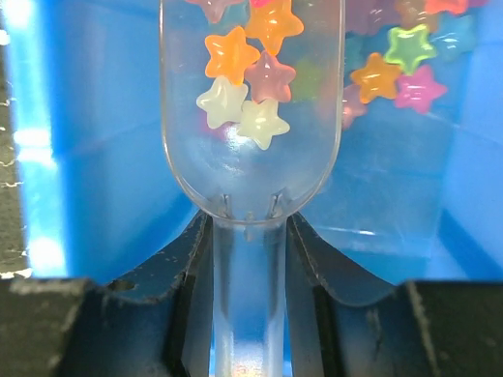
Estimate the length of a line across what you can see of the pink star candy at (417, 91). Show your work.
Physical size ≈ 2.1 cm
Endpoints: (404, 74), (430, 108)
Size in the image = √((430 − 404)² + (108 − 74)²) = 43 px
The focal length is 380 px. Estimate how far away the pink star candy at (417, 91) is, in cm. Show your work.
Depth = focal length × physical size / size in the image = 380 × 2.1 / 43 = 18.6 cm
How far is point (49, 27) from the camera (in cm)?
8.8
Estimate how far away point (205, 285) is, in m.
0.104
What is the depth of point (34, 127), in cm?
9.0
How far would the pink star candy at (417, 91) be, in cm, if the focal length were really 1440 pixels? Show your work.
Depth = focal length × physical size / size in the image = 1440 × 2.1 / 43 = 70.3 cm
